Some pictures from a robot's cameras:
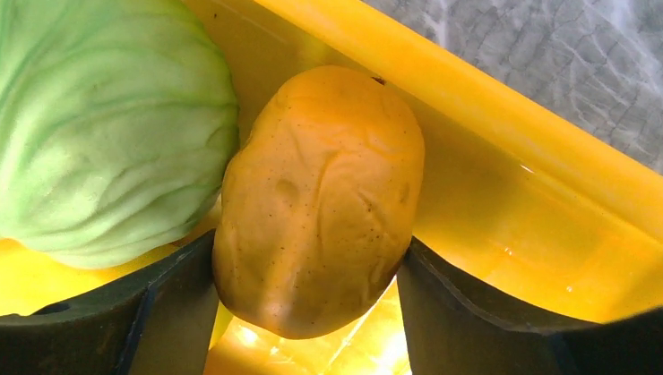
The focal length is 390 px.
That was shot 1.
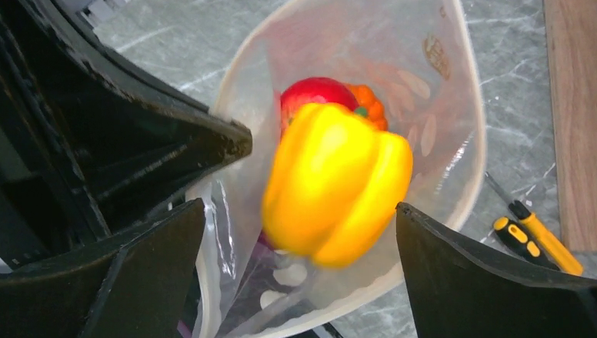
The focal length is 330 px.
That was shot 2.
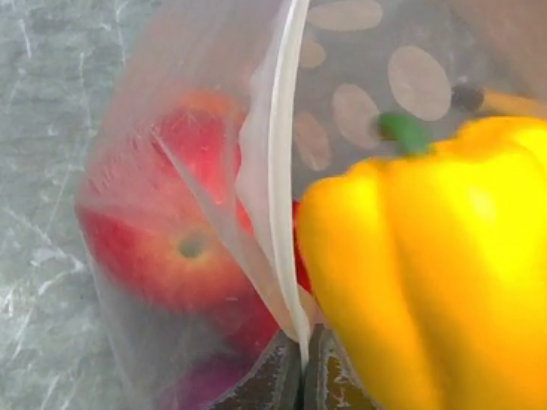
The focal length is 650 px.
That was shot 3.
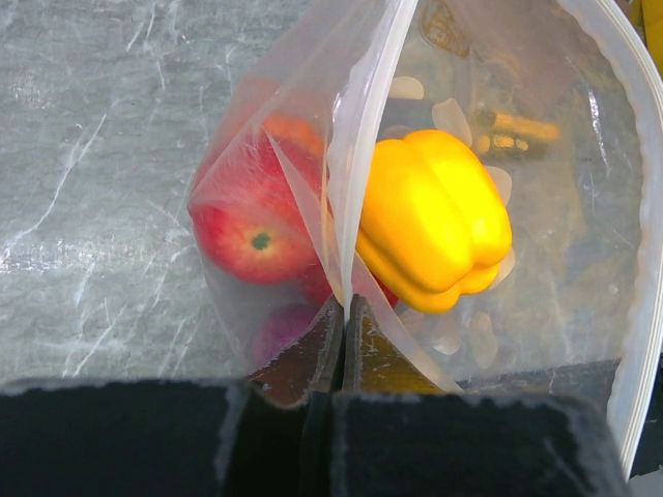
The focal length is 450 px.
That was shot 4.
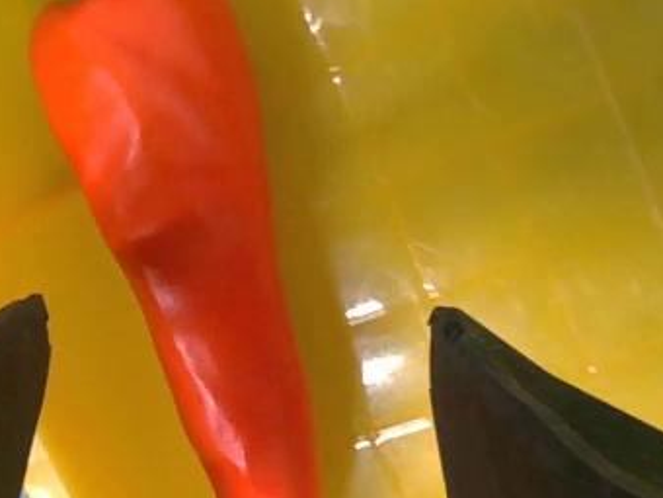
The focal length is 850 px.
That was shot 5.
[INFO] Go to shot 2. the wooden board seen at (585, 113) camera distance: 0.367 m.
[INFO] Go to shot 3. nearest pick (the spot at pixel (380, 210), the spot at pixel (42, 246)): The spot at pixel (380, 210).
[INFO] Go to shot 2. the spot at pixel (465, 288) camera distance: 0.080 m.
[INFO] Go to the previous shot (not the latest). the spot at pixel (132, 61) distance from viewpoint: 0.319 m.
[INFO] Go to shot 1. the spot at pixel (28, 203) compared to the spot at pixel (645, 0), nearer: The spot at pixel (28, 203).
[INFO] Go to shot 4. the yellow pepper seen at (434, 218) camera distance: 0.198 m.
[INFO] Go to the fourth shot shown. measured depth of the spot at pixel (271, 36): 0.353 m.
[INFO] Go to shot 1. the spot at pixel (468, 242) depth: 0.157 m.
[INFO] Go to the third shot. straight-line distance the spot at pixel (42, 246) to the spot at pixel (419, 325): 0.227 m.
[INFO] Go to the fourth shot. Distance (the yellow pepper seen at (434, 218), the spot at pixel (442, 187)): 0.017 m.
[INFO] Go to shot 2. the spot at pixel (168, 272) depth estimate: 0.115 m.
